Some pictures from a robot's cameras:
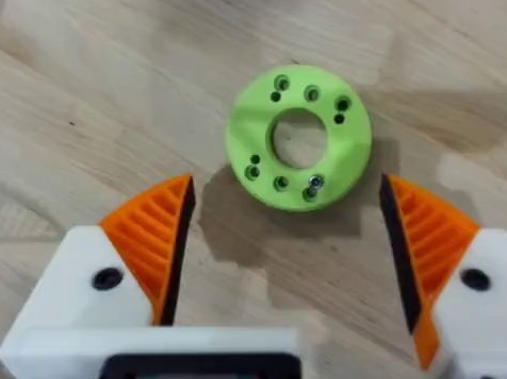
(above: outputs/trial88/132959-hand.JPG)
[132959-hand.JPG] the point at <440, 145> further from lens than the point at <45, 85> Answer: no
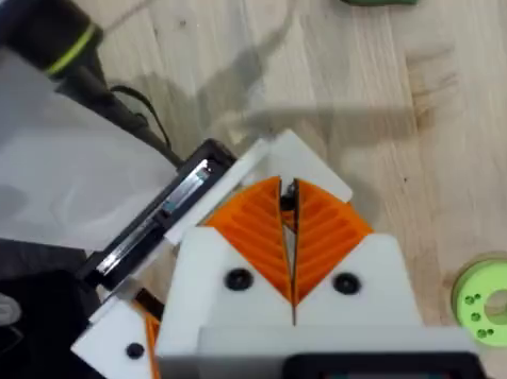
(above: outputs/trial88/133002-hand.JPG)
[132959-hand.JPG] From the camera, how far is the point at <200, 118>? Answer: 27 centimeters
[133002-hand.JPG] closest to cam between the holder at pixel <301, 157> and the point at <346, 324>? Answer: the point at <346, 324>
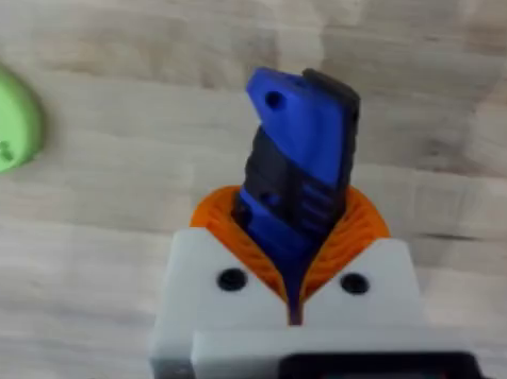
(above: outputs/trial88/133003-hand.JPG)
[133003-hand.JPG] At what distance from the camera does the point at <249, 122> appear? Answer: 31 centimeters
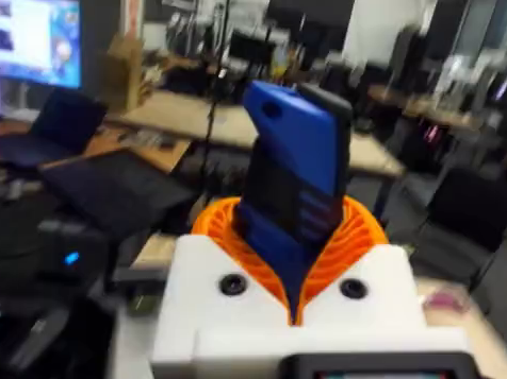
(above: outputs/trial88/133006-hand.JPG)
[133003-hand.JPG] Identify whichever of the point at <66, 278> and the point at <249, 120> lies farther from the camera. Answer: the point at <66, 278>
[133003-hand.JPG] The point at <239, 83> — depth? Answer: 30 centimeters
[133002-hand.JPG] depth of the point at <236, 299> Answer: 12 centimeters
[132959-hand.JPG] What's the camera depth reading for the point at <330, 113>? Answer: 23 centimeters
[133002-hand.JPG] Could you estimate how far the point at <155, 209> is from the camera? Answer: 20 centimeters
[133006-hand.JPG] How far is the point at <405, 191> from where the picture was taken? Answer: 358 centimeters
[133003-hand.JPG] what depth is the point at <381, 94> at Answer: 29 centimeters
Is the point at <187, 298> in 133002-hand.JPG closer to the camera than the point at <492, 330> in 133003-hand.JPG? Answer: yes
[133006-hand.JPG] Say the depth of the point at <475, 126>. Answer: 343 centimeters
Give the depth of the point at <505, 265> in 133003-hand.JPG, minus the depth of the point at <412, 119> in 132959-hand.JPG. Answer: 9 centimeters
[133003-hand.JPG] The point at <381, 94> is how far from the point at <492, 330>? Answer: 26 centimeters
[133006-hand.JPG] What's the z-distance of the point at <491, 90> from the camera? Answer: 381 centimeters
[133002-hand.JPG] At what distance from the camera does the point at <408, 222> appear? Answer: 38 centimeters
